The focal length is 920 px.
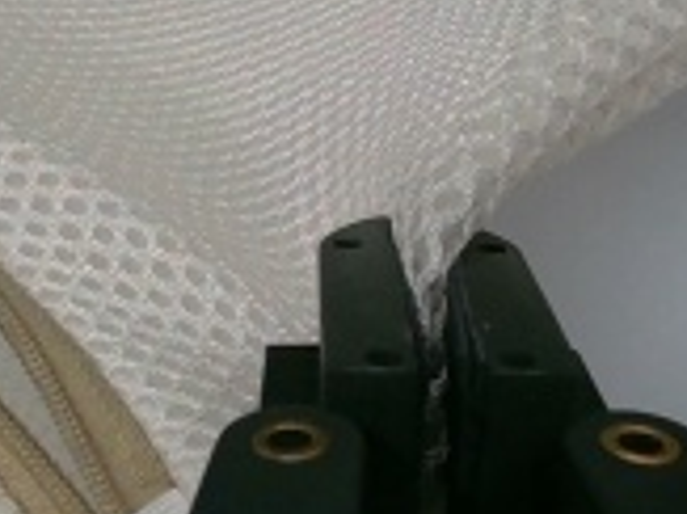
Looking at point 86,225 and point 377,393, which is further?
point 86,225

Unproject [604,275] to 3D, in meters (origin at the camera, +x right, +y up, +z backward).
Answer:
(0.053, -0.004, -0.186)

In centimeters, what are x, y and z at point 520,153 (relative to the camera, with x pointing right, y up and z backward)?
(2.3, 1.3, -12.0)

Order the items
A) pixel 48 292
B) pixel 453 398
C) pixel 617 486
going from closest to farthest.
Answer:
pixel 617 486
pixel 453 398
pixel 48 292

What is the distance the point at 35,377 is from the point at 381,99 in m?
0.092

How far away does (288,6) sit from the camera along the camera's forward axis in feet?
0.652

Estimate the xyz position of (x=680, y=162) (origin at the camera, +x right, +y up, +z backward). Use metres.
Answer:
(0.073, 0.021, -0.200)

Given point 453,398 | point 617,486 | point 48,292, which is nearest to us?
point 617,486

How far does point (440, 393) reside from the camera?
0.295 ft

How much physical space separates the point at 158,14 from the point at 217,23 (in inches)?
0.55

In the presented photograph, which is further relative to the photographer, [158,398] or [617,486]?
[158,398]

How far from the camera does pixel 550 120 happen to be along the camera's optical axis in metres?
0.121

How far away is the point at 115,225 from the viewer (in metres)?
0.121

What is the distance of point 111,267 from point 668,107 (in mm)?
142

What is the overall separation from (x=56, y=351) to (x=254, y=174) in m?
0.069

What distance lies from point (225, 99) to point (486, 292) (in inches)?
4.26

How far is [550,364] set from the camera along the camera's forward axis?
0.076 meters

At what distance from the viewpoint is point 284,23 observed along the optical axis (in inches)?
7.72

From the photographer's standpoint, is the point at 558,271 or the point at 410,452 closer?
the point at 410,452

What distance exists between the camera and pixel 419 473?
7.8cm

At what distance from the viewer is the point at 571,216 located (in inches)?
7.59

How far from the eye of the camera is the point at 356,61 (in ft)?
0.612

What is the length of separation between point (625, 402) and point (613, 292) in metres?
0.023
